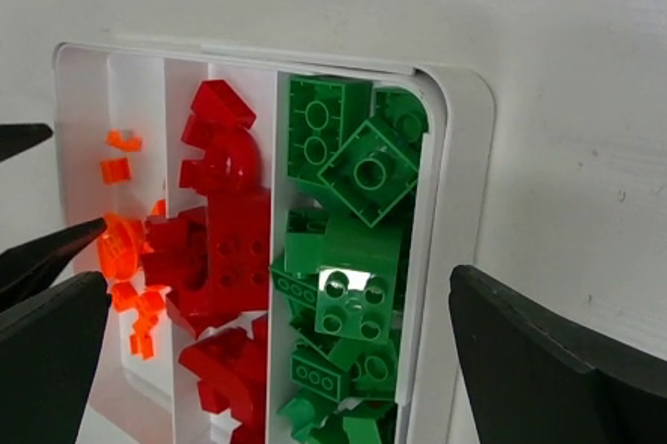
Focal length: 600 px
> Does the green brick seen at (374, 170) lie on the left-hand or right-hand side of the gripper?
Right.
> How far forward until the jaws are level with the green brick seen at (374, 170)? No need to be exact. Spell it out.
Nine centimetres.
